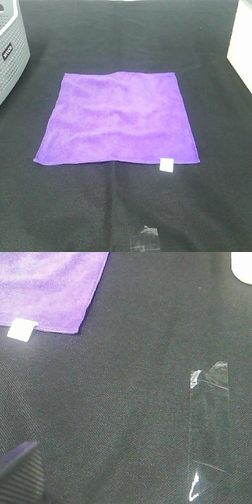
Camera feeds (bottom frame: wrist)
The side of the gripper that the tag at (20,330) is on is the left.
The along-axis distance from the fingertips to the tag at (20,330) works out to 0.307 m.
